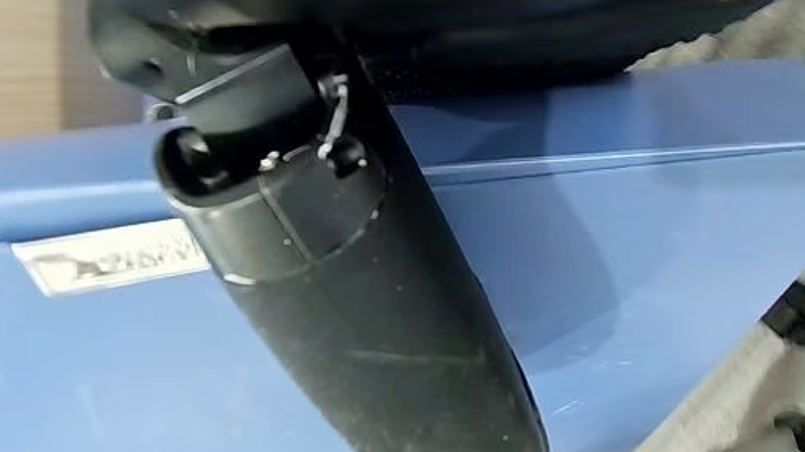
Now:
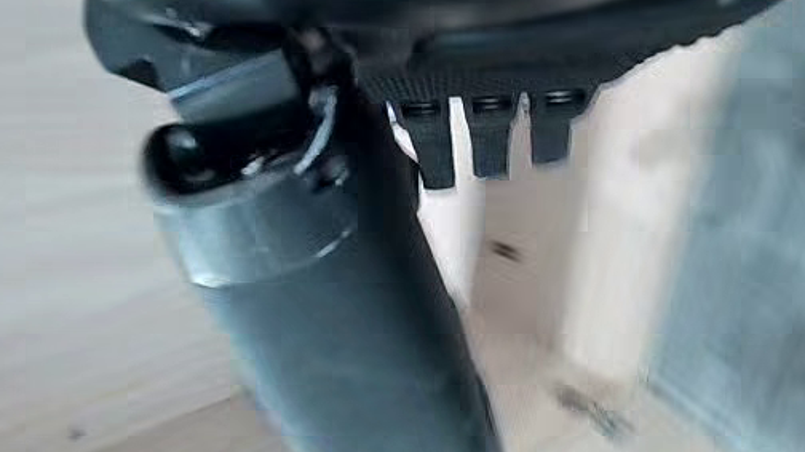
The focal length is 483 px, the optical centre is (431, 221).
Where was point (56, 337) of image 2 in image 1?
out of view
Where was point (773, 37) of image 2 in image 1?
out of view
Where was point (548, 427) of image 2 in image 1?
hidden
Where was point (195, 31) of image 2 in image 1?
on the gripper
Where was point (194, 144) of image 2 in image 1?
on the gripper
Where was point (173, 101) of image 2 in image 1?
on the gripper
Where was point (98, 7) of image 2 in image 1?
on the gripper
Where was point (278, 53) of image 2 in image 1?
on the gripper
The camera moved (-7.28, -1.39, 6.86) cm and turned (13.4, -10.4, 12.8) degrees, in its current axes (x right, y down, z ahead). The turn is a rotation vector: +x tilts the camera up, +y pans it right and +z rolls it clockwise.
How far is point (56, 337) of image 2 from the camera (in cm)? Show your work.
Same point in image 1: out of view, so can't triangulate
Depth: about 45.4 cm
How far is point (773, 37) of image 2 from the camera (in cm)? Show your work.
Same point in image 1: out of view, so can't triangulate
Depth: about 52.9 cm
